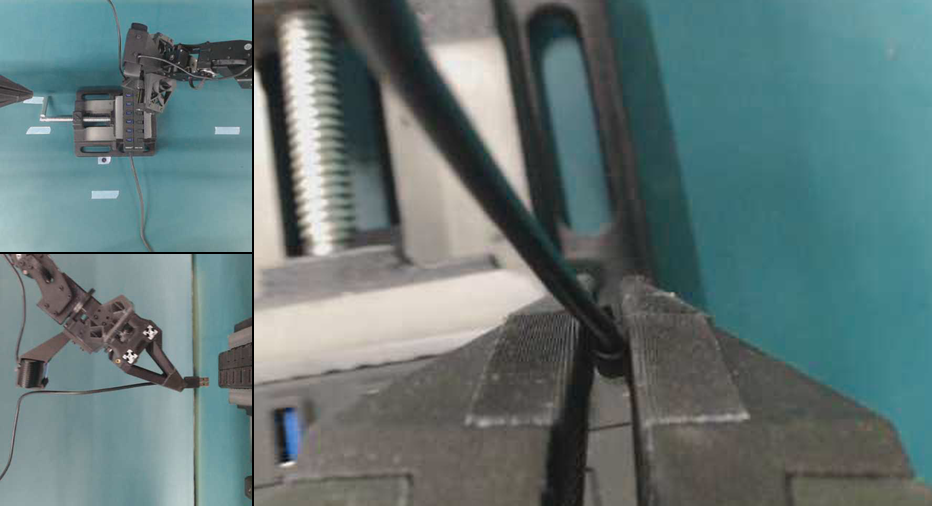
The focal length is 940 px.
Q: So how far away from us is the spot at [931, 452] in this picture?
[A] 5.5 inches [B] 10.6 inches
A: B
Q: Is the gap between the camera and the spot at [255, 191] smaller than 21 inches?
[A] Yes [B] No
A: A
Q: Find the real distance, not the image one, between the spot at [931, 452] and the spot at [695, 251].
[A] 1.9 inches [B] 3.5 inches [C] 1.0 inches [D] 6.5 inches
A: B
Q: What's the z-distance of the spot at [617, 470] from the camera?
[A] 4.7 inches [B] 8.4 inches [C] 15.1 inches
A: B
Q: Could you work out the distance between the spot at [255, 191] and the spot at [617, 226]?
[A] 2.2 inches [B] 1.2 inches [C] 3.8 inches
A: C
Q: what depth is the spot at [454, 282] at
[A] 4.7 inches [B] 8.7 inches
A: B
